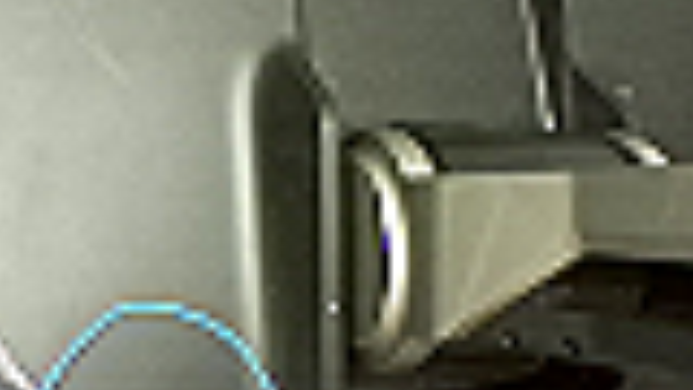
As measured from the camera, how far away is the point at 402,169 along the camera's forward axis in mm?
382

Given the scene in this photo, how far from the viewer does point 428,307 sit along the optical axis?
354mm

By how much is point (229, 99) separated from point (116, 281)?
0.406ft

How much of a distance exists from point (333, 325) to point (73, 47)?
0.659 ft

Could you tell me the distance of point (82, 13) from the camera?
42.2 cm

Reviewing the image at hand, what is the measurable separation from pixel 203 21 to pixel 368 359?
21.2 cm

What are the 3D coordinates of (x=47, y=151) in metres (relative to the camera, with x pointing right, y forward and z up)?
(-0.151, 0.395, 0.022)

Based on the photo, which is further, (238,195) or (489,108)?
(489,108)

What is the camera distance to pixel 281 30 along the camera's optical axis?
0.463 m

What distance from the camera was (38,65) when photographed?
40.8cm

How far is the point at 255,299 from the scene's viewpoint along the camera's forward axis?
41.9 centimetres

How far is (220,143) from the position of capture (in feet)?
1.438

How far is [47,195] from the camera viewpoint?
1.268 ft

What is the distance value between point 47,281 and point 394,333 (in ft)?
0.556

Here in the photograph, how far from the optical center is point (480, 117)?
54.9 centimetres

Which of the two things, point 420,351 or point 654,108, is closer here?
point 420,351

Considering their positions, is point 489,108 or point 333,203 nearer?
point 333,203

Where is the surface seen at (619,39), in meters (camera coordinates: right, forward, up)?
(0.196, 0.568, 0.112)

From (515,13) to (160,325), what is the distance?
34.5 cm

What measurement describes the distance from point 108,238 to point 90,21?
4.73 inches

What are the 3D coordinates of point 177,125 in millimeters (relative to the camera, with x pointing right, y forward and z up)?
(-93, 429, 38)
